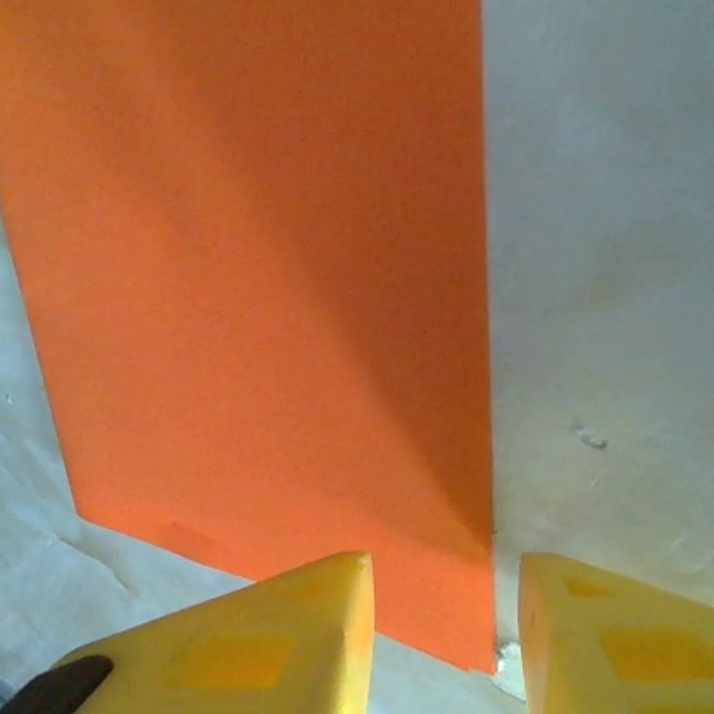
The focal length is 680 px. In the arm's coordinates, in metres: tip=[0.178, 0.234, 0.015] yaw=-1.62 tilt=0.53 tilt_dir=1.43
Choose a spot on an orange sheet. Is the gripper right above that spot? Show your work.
Orange sheet: pixel (226, 102)
Spot straight below the gripper: (471, 556)
Gap right in the picture ≈ -0.037 m
Gap up in the picture ≈ 0.062 m
Picture right, in the arm's axes = (cos(yaw), sin(yaw)) = (cos(-1.62), sin(-1.62)) = (-0.049, -0.999)
Picture up, in the arm's axes = (-sin(yaw), cos(yaw)) = (0.999, -0.049)
Move = gap right × picture right + gap up × picture up = -0.037 × (-0.049, -0.999) + 0.062 × (0.999, -0.049) = (0.064, 0.034) m
Target = tip + move = (0.178, 0.234) + (0.064, 0.034) = (0.242, 0.268) m
Distance to move = √(0.064² + 0.034²) = 0.072 m
Lined up (within 0.02 m)? 0.072 ≥ 0.02, so no
